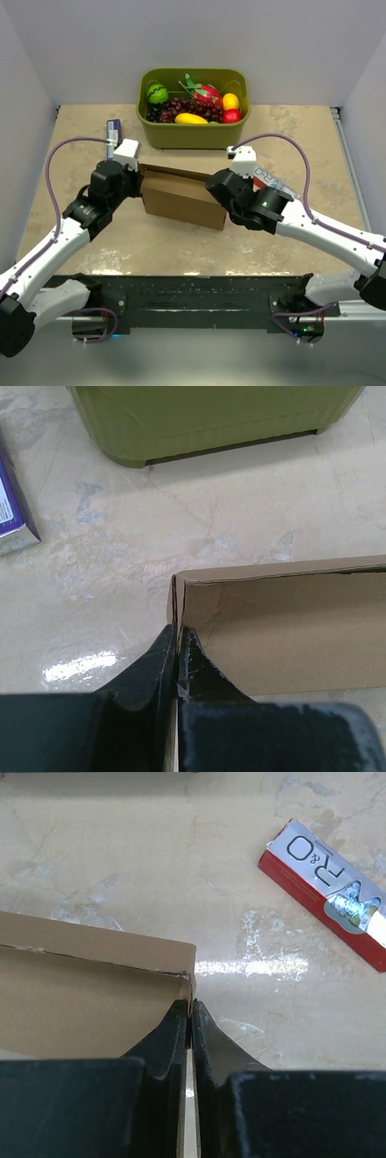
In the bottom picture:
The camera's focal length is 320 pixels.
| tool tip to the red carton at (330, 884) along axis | 18.8 centimetres |
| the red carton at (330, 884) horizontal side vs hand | Right |
